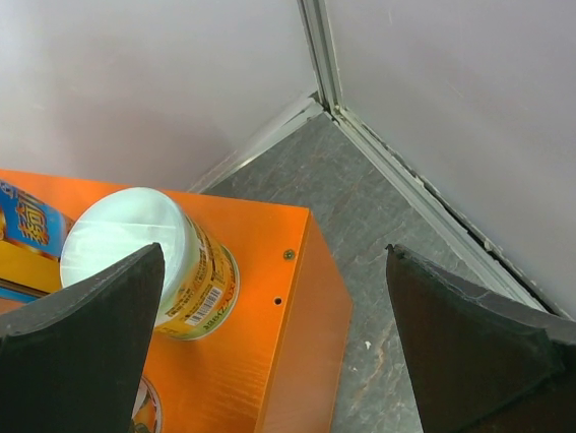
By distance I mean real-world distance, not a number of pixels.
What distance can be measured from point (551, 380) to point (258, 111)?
27.10 inches

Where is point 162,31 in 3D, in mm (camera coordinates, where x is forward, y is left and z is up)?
(494, 160, 235)

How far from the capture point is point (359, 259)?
618mm

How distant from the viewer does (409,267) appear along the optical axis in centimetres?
12.6

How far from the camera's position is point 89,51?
0.46 m

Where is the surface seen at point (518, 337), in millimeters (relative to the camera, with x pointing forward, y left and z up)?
(71, -41, -21)

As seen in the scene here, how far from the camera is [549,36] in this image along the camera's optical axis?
0.30 meters

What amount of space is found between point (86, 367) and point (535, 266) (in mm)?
601

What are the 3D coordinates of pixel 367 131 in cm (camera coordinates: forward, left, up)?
(74.7, -14.8, 15.9)

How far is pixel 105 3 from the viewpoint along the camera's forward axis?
1.415 feet

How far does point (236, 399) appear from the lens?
0.24 metres

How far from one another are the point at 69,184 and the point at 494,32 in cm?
40.3

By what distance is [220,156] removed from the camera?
0.73 meters

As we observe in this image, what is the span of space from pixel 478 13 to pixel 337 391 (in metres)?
0.48

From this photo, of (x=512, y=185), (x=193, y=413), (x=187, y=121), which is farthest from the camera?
(x=187, y=121)

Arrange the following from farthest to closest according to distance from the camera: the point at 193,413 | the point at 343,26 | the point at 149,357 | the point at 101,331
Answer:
the point at 343,26
the point at 149,357
the point at 193,413
the point at 101,331

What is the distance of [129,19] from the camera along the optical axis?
460 mm

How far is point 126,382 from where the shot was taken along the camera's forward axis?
113 mm

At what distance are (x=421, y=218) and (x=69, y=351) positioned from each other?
0.60 m

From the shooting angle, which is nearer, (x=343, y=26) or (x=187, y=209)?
(x=187, y=209)

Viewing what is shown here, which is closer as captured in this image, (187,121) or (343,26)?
(343,26)

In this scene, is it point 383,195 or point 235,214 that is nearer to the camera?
point 235,214

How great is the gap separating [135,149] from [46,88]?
16.2 cm
